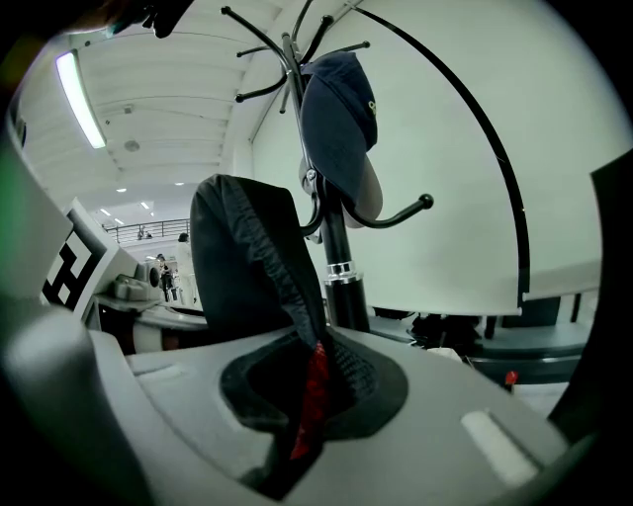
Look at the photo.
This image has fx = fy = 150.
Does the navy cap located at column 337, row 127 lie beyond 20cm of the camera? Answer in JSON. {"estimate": false}
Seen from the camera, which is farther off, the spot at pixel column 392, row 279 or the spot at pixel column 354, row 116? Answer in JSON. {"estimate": "spot at pixel column 392, row 279"}
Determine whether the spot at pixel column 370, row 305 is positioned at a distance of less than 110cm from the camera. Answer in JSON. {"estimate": true}
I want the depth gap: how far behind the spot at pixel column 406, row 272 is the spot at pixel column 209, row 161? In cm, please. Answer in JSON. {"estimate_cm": 152.9}
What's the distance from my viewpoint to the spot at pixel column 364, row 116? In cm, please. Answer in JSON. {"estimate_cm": 11.8}
